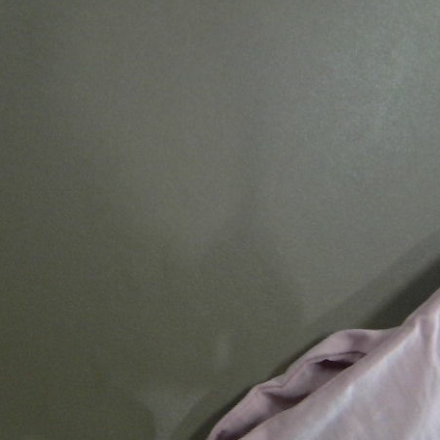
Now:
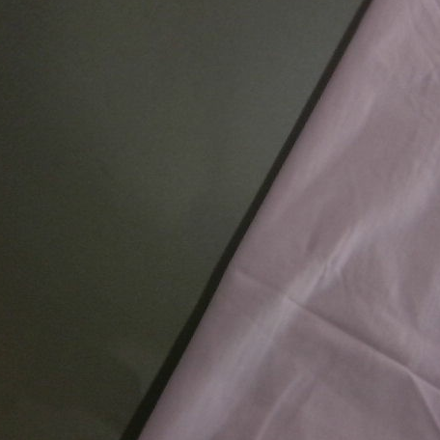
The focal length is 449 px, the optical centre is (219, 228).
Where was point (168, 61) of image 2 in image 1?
[50, 25]
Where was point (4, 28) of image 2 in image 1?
out of view
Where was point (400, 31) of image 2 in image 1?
out of view
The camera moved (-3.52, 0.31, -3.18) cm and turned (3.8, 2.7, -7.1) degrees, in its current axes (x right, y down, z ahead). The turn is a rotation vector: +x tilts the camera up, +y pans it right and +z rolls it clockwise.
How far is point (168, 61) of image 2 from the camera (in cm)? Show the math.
Match in image 1: (50, 25)
Lens distortion: small
With the camera's turn undone = (50, 25) rotated by (-3.8, -2.7, 7.1) degrees = (55, 36)
Disparity in x = 55 - 168 = -113 px
Pixels from centre = 55 - 219 = -164 px
Depth = (focal length * move right - pixels from centre * move ahead) / disparity = (449 * (-3.52) - (-164) * (-3.18)) / (-113) = (-1580.48 - 521.52) / (-113) = -2102 / (-113) = 18.6 cm
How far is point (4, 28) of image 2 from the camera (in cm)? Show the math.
Match in image 1: out of view, so can't triangulate
Depth by eye ≈ 17.0 cm
